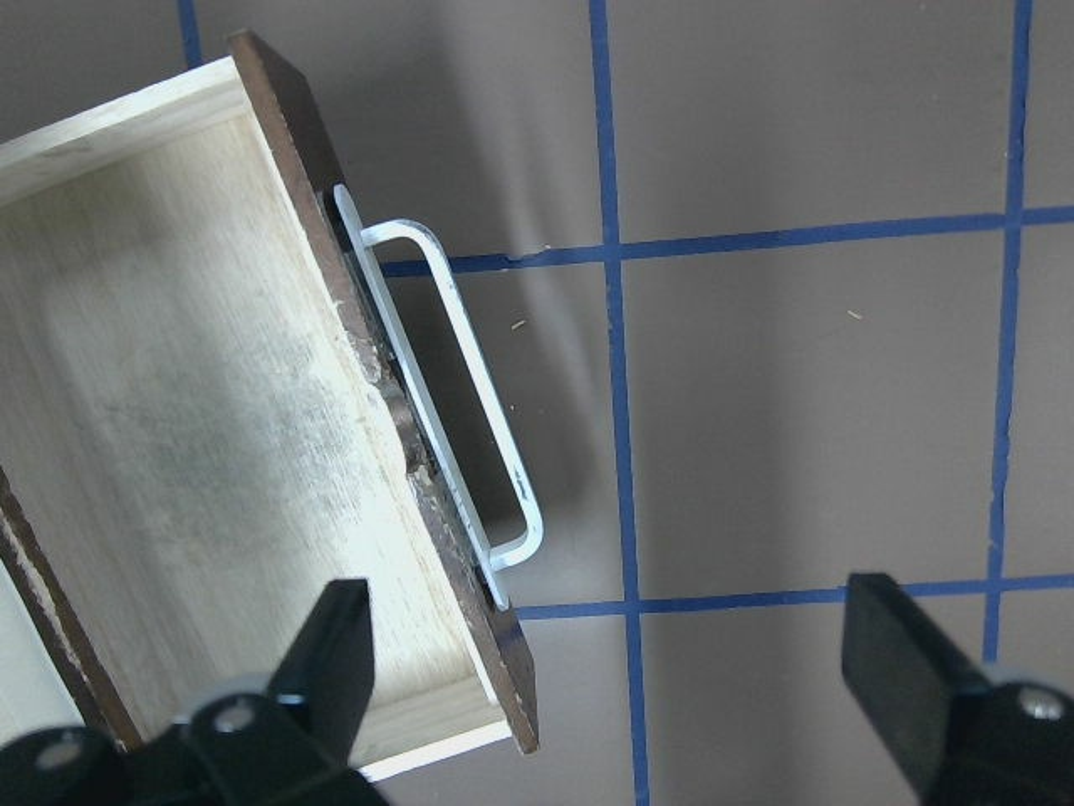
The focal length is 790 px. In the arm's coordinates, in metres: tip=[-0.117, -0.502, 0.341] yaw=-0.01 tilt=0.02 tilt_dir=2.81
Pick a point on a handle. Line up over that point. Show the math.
Handle: at (494, 558)
Going straight down, the gripper lands at: (592, 354)
Error right in the picture ~ -0.046 m
Error up in the picture ~ -0.072 m
Picture right, in the arm's axes = (cos(yaw), sin(yaw)) = (cos(-0.01), sin(-0.01)) = (1.000, -0.010)
Picture up, in the arm's axes = (-sin(yaw), cos(yaw)) = (0.010, 1.000)
Move = error right * picture right + error up * picture up = -0.046 * (1.000, -0.010) + (-0.072) * (0.010, 1.000) = (-0.047, -0.072) m
New position = tip + move = (-0.117, -0.502) + (-0.047, -0.072) = (-0.164, -0.574) m
Distance to move = sqrt((-0.047)**2 + (-0.072)**2) = 0.086 m
Lined up before the move (within 0.02 m)? 0.086 >= 0.02, so no
